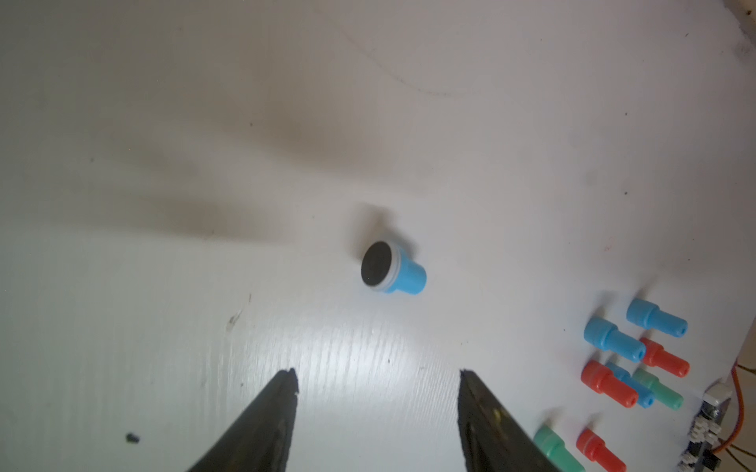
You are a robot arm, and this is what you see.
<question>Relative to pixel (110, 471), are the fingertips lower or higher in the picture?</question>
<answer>higher</answer>
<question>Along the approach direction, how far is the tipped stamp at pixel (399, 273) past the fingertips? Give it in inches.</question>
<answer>1.9 in</answer>
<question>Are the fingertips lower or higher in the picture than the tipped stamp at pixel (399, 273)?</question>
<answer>lower</answer>
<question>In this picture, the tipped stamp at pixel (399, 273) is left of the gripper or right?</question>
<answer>right</answer>
